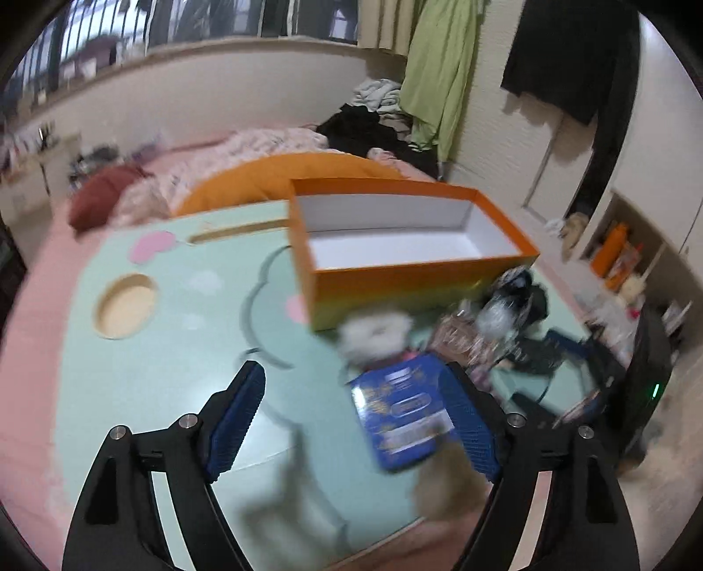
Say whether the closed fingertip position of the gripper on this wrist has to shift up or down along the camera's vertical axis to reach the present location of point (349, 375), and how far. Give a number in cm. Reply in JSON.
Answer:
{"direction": "down", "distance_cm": 2.8}

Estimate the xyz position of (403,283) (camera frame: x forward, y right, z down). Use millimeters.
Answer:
(210, 41, -9)

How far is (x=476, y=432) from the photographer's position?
72mm

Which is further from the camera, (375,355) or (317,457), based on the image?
(375,355)

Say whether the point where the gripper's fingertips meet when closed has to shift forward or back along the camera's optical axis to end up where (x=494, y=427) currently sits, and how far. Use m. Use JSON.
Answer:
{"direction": "back", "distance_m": 0.064}

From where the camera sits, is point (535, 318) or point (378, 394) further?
point (535, 318)

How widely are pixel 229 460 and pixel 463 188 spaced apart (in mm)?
369

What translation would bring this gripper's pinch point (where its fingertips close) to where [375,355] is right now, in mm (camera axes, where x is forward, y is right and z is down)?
(65, 19, 10)

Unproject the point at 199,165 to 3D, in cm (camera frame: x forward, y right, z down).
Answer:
(75.6, -52.4, -45.0)

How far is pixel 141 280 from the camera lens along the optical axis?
222mm

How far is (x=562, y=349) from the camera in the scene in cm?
22.6

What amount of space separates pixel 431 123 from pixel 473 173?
309 millimetres

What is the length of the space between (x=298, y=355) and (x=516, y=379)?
0.687ft

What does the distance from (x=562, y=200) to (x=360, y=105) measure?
1.119 metres

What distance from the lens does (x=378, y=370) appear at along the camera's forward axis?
0.608ft

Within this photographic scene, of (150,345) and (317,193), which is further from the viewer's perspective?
(317,193)

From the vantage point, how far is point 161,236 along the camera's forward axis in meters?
0.266

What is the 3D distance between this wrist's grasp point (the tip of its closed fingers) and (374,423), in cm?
5.9

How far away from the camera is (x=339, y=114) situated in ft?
3.758

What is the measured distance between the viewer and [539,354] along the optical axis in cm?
21.3

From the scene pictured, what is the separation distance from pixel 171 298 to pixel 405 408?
226 mm

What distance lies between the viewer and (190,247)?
0.263 meters

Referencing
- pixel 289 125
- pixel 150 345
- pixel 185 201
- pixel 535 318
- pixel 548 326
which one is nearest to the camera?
pixel 150 345

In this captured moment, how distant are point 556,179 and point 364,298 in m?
1.026

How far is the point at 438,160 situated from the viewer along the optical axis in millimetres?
1111

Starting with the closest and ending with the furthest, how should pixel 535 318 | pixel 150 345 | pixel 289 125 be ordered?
pixel 150 345 → pixel 535 318 → pixel 289 125

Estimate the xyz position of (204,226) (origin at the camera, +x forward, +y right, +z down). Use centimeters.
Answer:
(28.8, -17.7, -8.4)
